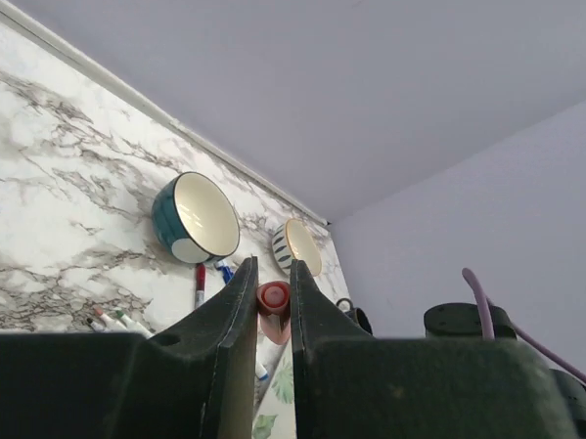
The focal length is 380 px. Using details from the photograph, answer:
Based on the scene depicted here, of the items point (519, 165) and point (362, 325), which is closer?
point (362, 325)

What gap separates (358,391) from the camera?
0.03 m

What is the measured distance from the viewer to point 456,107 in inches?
29.20

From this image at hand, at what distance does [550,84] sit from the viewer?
0.74 m

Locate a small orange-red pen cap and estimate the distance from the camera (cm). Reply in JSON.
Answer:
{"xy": [273, 298], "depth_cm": 12.9}

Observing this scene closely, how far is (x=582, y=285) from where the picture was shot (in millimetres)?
722

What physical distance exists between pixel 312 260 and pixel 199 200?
293 mm

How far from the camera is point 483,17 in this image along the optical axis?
0.57 m

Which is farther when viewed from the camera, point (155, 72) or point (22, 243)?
point (155, 72)

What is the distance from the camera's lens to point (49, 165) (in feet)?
1.23

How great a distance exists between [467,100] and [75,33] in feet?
2.16

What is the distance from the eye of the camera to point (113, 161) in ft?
1.49

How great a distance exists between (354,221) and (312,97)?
0.47 meters

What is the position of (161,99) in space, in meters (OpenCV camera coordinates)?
(-0.202, -0.185, 0.587)

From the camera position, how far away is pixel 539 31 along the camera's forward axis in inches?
24.38

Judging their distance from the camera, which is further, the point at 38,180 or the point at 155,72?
the point at 155,72

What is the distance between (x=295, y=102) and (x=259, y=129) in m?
0.09

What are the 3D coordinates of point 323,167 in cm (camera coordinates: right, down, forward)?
(6.6, -11.2, 83.4)
